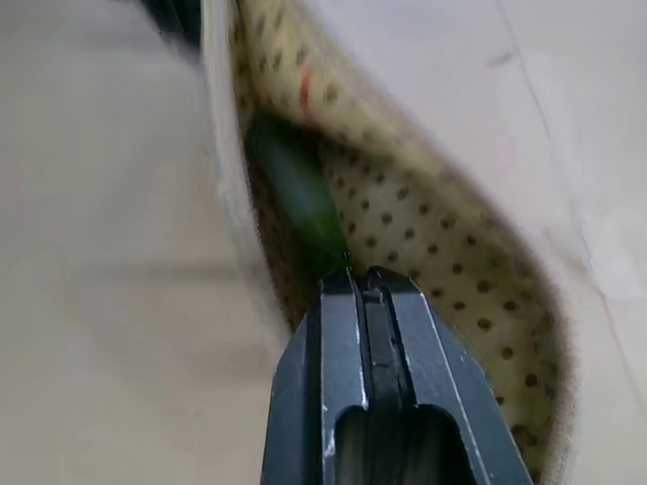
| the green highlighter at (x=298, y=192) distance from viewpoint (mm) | 118 |
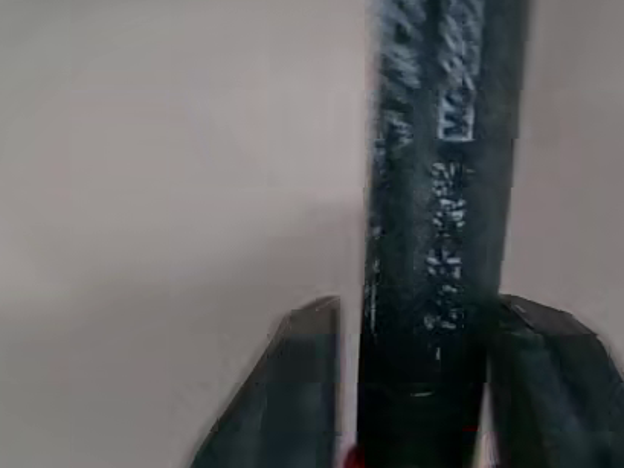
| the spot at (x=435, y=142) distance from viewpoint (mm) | 74 |
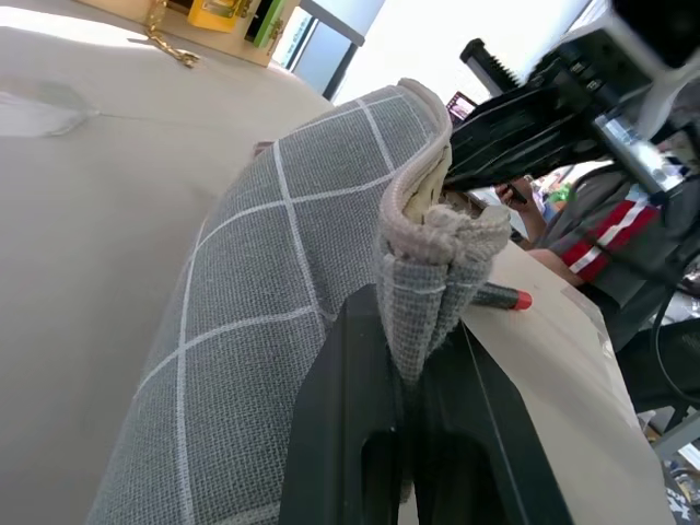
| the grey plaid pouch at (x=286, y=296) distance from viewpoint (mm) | 103 |
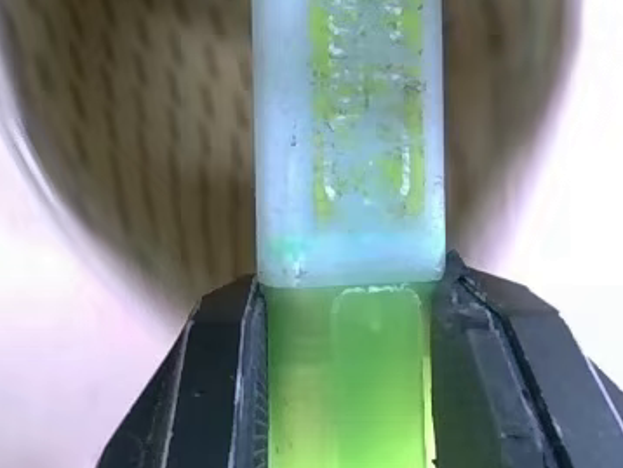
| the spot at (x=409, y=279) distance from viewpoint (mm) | 90 |
